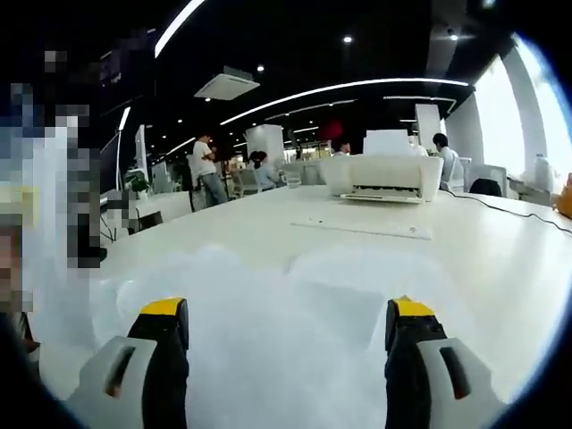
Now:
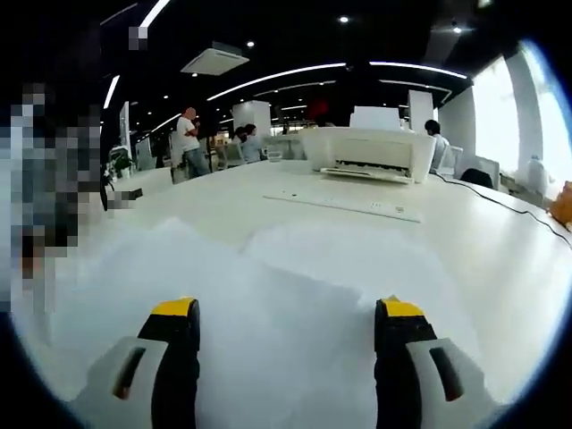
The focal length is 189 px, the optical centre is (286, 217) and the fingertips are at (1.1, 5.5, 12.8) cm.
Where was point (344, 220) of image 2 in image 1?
[366, 242]
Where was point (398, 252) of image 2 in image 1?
[412, 266]
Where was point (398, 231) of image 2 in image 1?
[412, 249]
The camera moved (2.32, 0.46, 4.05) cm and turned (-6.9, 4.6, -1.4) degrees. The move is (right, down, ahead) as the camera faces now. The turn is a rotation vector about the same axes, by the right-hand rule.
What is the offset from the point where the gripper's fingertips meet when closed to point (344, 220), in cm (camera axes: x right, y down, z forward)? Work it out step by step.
Match in image 1: (366, 242)
Lens distortion: small
With the camera's turn undone = (366, 242) rotated by (6.9, -4.6, 1.4) degrees = (348, 220)
Shift in x = 348 − 344 = 4 px, too small to triangulate
Depth ≈ 25.8 cm
Right of the camera ≈ 8.2 cm
Down from the camera ≈ 0.4 cm
From the fingertips = (right, down, depth) − fingertips = (8.2, 0.4, 25.8) − (1.1, 5.5, 12.8) = (7.1, -5.1, 13.0) cm
Between the fingers? no
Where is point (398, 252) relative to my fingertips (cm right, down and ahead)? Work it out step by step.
Match in image 1: (412, 266)
Lens distortion: too large to triangulate
Depth ≈ 17.2 cm
Right of the camera ≈ 11.8 cm
Down from the camera ≈ 3.7 cm
From the fingertips = (right, down, depth) − fingertips = (11.8, 3.7, 17.2) − (1.1, 5.5, 12.8) = (10.7, -1.8, 4.4) cm
Between the fingers? no
